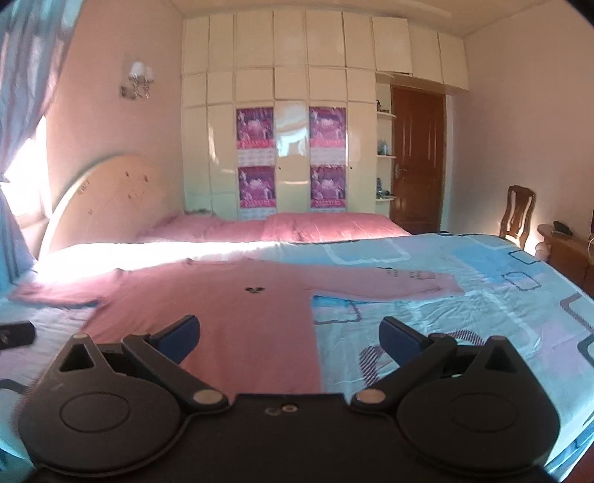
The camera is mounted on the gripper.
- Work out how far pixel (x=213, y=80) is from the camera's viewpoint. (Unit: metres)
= 2.40
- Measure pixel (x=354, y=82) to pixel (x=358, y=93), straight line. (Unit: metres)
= 0.13
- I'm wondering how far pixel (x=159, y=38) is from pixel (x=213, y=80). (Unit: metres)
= 0.80
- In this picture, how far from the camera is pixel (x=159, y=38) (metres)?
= 1.70
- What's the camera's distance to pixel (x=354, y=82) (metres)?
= 2.51
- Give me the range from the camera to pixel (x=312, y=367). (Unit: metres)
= 0.40
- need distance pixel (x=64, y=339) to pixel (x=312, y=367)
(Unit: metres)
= 0.51
